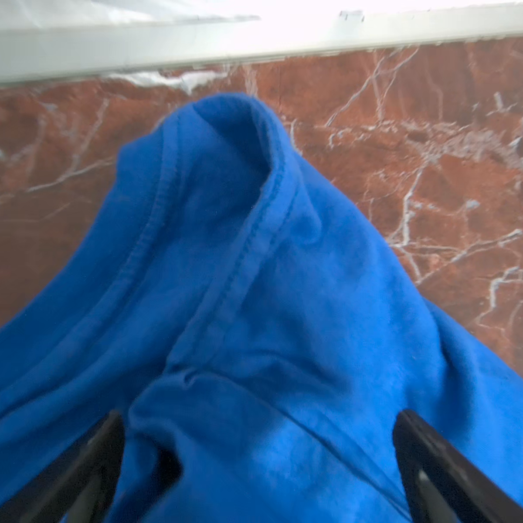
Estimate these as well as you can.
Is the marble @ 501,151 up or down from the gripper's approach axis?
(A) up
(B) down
A
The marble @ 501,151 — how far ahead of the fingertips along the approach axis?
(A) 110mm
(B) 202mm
A
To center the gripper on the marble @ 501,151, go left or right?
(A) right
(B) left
A
